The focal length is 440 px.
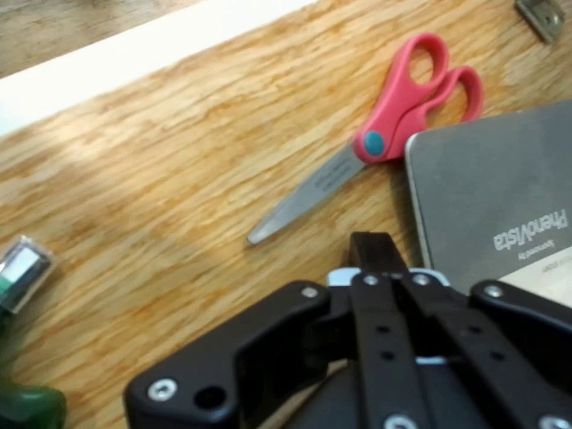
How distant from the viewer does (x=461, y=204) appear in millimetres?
187

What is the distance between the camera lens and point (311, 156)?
16.9 centimetres

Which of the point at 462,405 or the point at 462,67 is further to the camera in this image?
the point at 462,67

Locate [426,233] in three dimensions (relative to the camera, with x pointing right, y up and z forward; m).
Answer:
(0.058, -0.008, 0.179)

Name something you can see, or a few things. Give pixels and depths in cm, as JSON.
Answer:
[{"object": "small metal bracket", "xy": [544, 19], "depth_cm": 23.1}, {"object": "dark grey notebook", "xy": [504, 179], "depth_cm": 20.0}]

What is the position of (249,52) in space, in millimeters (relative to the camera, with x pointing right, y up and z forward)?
(-13, 60, 162)

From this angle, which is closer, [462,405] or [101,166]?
[462,405]

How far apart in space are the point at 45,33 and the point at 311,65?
0.092 m

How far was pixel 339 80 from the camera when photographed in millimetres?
177

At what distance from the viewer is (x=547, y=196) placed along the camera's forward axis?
213 millimetres

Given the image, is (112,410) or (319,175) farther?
(319,175)

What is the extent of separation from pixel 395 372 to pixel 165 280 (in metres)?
0.085

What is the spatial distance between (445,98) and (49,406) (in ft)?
0.597

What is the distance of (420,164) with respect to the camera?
0.584 feet

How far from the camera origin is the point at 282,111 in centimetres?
16.5

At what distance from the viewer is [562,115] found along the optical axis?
0.221m

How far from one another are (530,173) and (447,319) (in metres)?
0.140

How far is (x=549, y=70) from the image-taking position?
233 mm
